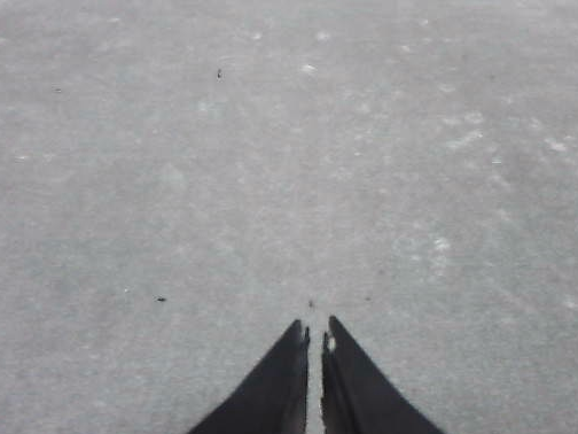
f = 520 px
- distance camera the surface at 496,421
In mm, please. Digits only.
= 212
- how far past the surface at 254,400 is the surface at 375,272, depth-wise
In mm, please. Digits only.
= 187
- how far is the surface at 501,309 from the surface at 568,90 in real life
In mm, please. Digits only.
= 272
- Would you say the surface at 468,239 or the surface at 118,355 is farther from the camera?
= surface at 468,239
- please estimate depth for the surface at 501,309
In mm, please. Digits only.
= 257
